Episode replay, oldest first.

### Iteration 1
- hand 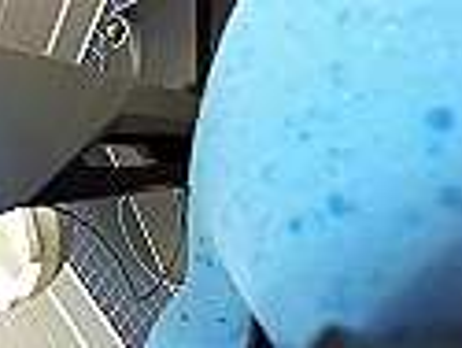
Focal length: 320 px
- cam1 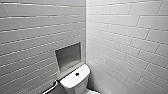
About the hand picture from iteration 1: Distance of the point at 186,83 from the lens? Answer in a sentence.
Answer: I'd say 52.7 cm.
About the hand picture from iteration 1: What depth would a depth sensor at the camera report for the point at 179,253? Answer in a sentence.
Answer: It's about 53.2 cm away.

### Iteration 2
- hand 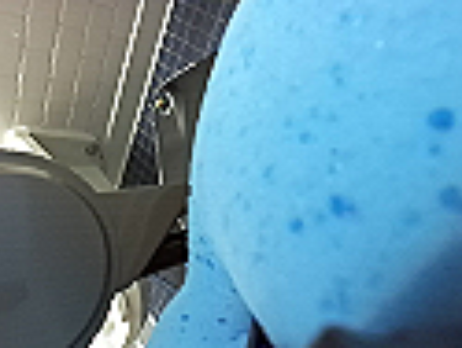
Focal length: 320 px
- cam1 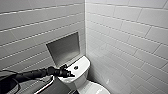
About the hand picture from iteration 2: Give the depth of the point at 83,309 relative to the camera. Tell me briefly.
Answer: Around 19.9 cm.
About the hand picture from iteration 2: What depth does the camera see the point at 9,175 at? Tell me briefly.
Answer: 17.3 cm from the camera.

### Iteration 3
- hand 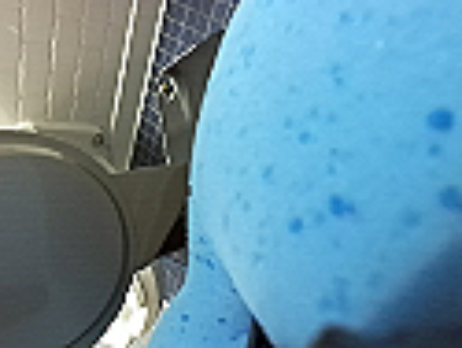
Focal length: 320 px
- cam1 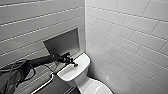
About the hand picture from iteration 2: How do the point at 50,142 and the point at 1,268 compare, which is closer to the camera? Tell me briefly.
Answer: the point at 1,268
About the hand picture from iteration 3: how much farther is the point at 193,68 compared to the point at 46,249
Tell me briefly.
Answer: Something like 50.3 cm.
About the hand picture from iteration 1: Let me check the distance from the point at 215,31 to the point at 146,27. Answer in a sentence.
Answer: It's about 13.4 cm.
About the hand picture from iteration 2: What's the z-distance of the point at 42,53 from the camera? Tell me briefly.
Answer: Looks like 88.3 cm.
